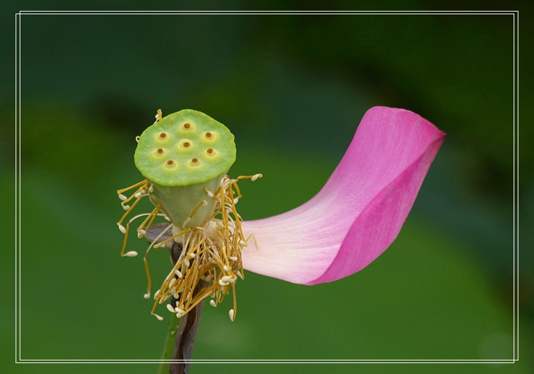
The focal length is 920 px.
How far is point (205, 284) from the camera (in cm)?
31.5
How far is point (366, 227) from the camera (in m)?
0.264
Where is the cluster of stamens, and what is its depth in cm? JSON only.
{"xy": [196, 249], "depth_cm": 30.9}
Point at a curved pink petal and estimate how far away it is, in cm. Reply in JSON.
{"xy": [350, 204], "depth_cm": 32.0}
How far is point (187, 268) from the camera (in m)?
0.305
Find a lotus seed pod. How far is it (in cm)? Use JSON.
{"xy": [185, 163], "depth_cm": 29.4}
